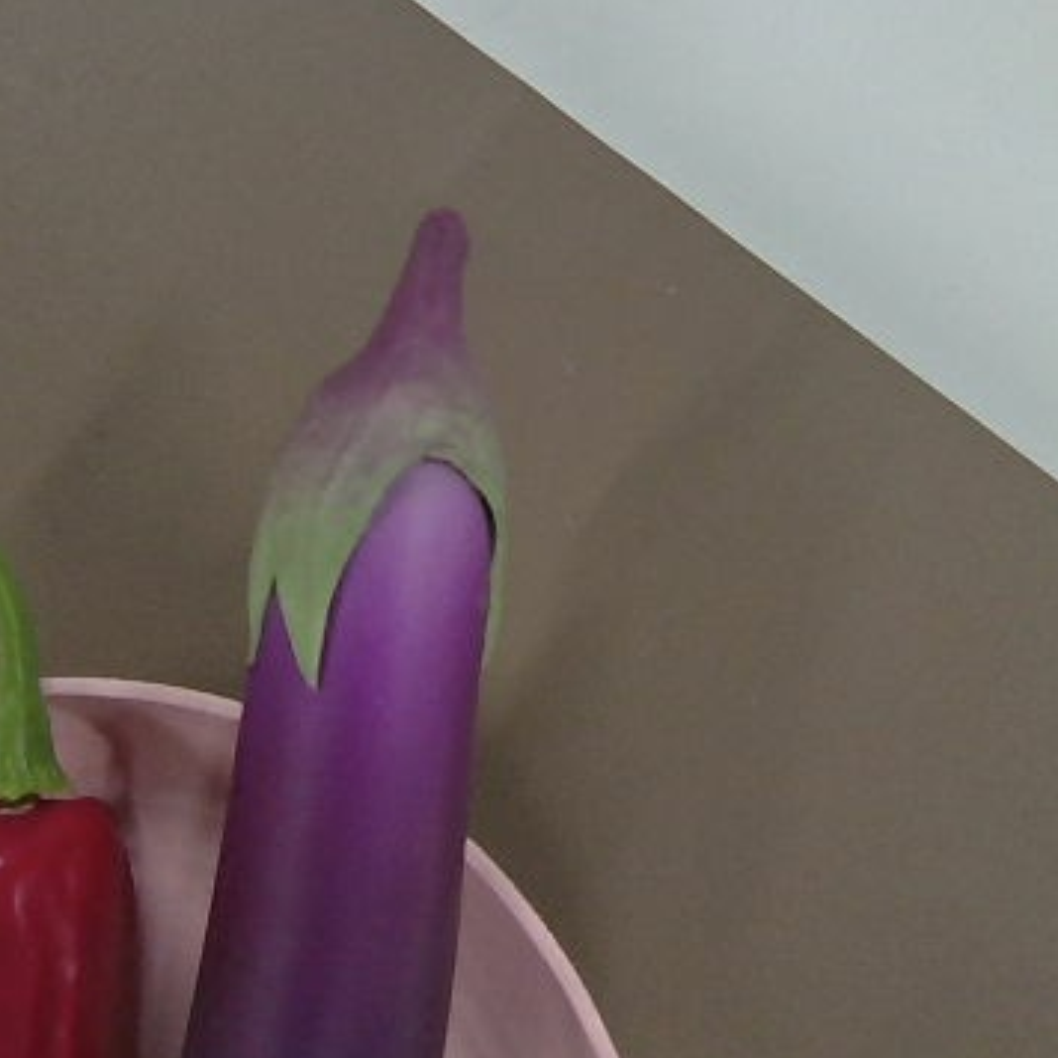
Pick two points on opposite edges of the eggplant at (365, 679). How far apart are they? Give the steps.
Real size ~ 3.2 cm
Edge pixels: (254, 663), (477, 696)
Size in pixels = sqrt((477 - 254)**2 + (696 - 663)**2) = 225 px
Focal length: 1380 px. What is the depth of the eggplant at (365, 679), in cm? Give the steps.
Distance = focal length * real size / size in pixels = 1380 * 3.2 / 225 = 19.6 cm
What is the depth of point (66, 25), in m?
0.30
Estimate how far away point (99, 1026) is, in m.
0.21
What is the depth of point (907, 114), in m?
0.40
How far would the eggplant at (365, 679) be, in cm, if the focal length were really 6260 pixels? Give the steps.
Distance = focal length * real size / size in pixels = 6260 * 3.2 / 225 = 89.0 cm
